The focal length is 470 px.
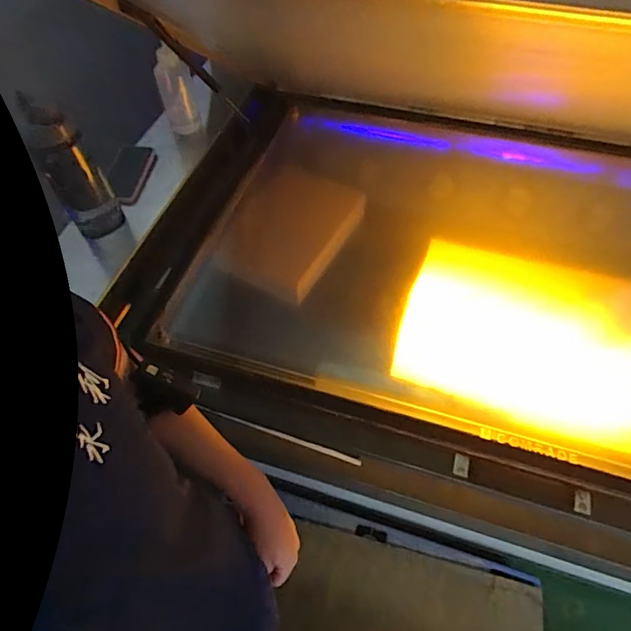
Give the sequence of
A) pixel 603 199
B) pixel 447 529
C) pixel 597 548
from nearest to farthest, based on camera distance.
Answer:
1. pixel 597 548
2. pixel 603 199
3. pixel 447 529

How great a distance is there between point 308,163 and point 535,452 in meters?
0.903

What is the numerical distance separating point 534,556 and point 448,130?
1.211 meters

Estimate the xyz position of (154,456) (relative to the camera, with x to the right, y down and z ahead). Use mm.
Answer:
(-120, 106, 352)

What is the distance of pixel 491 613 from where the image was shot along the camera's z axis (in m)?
1.325

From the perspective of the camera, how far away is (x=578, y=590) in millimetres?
1401

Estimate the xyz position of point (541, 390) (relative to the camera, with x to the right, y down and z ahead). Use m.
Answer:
(0.526, 0.175, 1.094)

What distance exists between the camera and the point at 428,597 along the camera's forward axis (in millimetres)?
1365

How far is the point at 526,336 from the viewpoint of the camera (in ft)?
3.733

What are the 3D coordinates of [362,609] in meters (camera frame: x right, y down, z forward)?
(0.140, 0.879, 1.403)

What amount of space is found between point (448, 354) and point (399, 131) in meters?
0.585

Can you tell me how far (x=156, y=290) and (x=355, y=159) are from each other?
0.651 meters

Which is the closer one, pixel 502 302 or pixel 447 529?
pixel 502 302

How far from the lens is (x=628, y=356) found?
3.394 feet

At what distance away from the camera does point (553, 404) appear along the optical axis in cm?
107.0

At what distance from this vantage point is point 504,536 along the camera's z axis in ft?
3.052

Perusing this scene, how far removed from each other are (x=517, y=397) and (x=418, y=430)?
0.493 m

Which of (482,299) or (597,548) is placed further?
(482,299)

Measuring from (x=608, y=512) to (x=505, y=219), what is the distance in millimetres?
745

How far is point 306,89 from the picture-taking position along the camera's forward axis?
1162 mm

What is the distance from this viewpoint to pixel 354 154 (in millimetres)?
1256

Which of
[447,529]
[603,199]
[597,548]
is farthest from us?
[447,529]

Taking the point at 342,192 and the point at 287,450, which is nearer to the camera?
the point at 287,450
